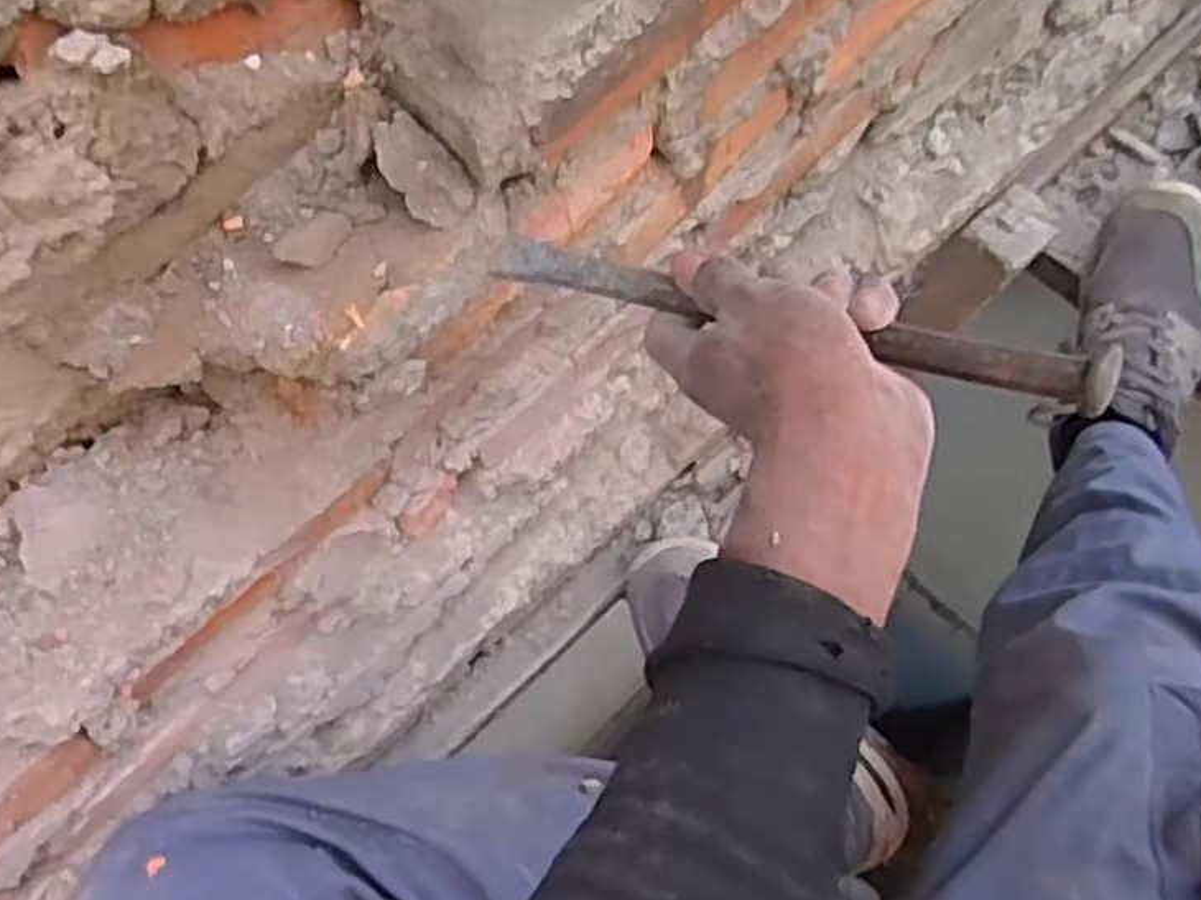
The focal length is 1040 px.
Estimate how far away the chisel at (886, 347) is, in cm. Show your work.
Edges: (491, 267), (1115, 385)
Real span ~ 26.9 cm
Span in pixels = sqrt((1115 - 491)**2 + (385 - 267)**2) = 635 px
Distance = focal length * real span / span in pixels = 1040 * 26.9 / 635 = 44.1 cm
